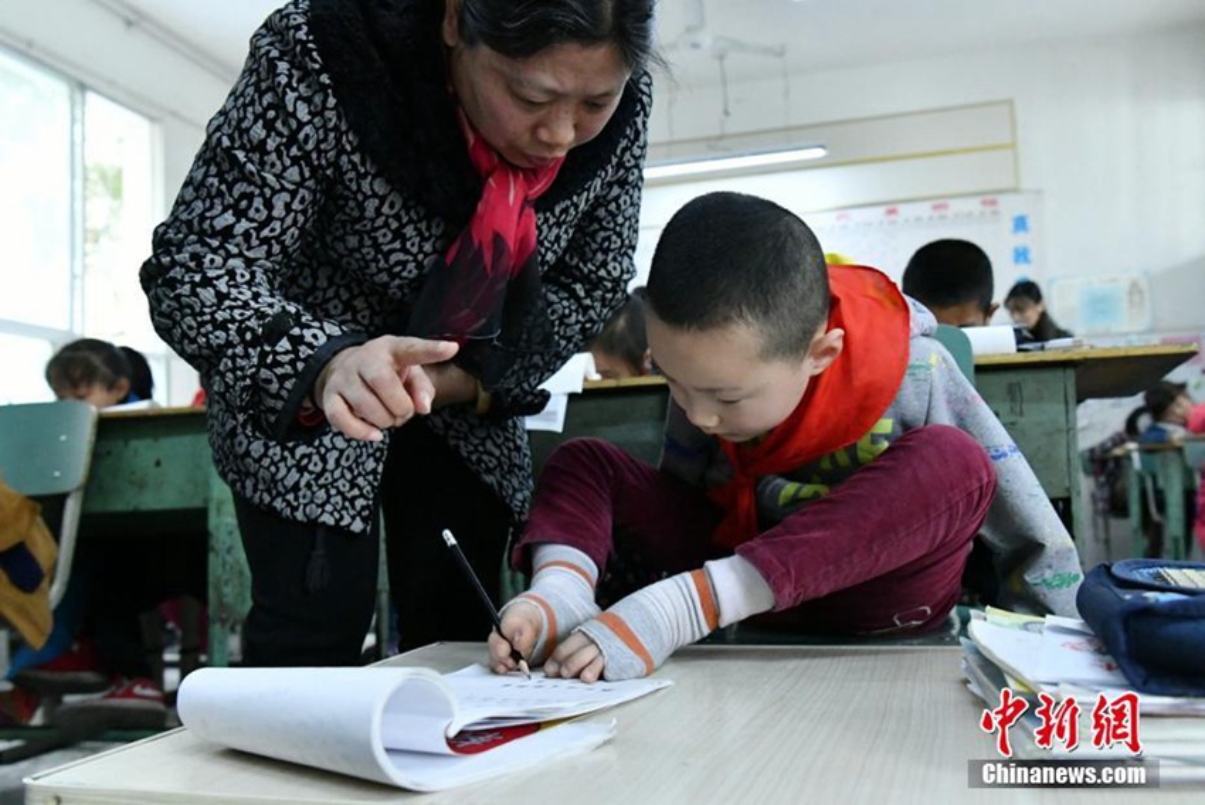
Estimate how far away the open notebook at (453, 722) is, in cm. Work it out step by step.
Edges: (179, 685), (668, 685)
Physical size ≈ 27.0 cm
Size in the image = 668 - 179 = 489 px
Focal length ≈ 1040 px
Depth = focal length · physical size / size in the image = 1040 · 27.0 / 489 = 57.4 cm
